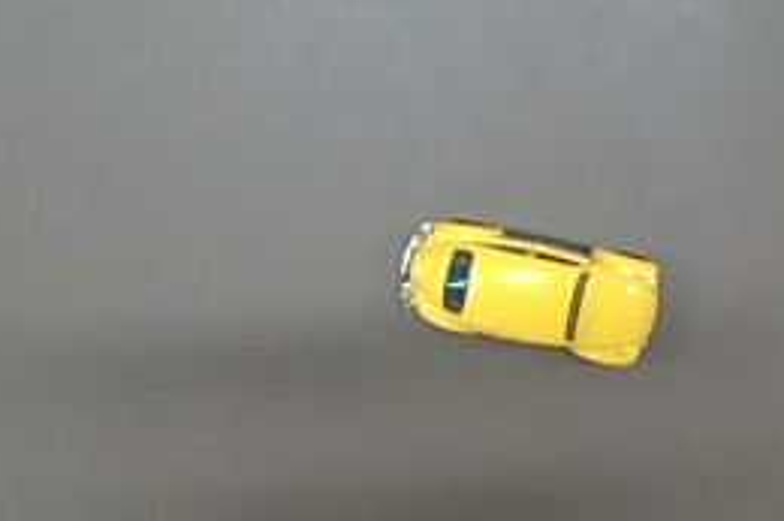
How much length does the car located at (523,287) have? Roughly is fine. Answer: approx. 11 cm
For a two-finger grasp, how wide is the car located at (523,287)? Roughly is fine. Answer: approx. 4 cm
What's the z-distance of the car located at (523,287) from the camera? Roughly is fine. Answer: approx. 47 cm
